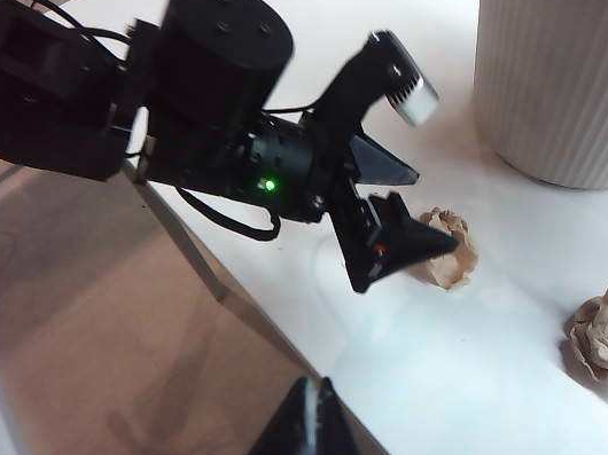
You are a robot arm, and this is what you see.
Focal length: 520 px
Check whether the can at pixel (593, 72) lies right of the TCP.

yes

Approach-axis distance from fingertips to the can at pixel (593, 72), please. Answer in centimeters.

27.2 centimeters

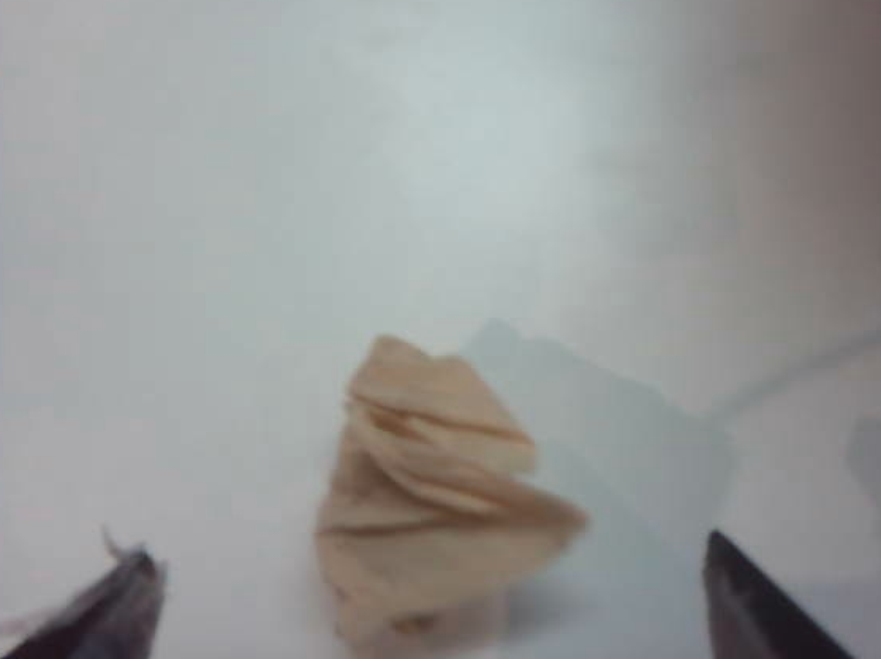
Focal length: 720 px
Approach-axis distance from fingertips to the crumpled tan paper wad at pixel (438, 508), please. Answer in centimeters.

3.0 centimeters

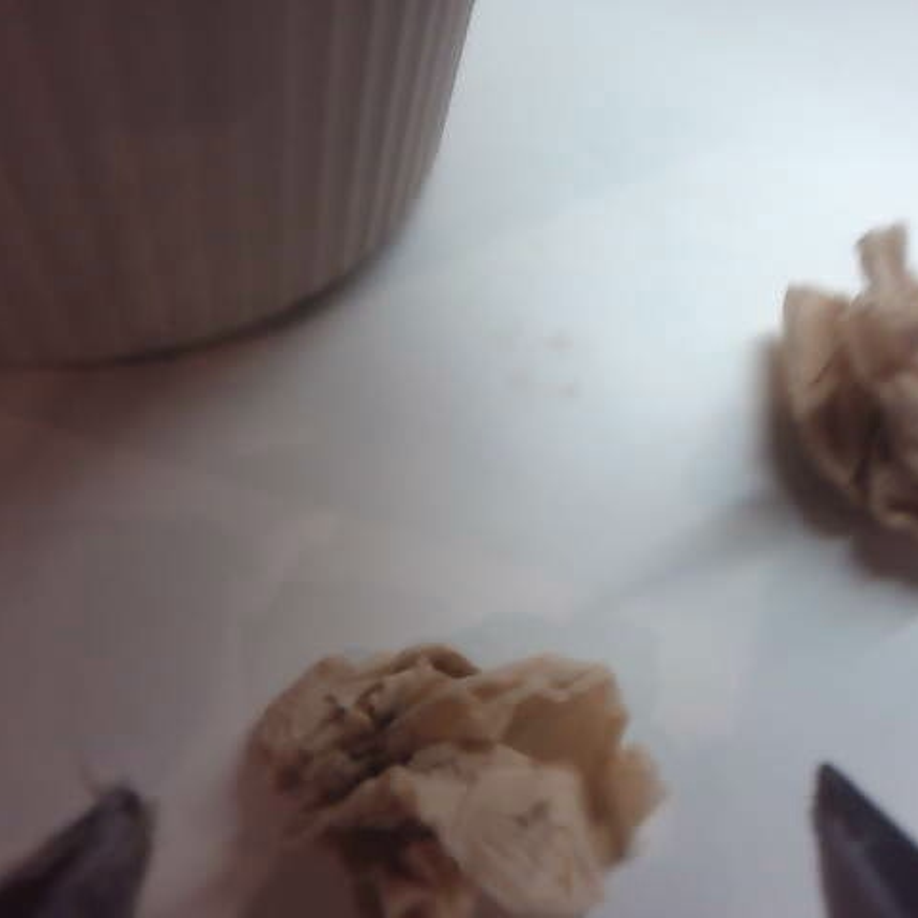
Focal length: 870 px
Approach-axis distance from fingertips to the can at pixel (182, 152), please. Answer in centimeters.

8.1 centimeters

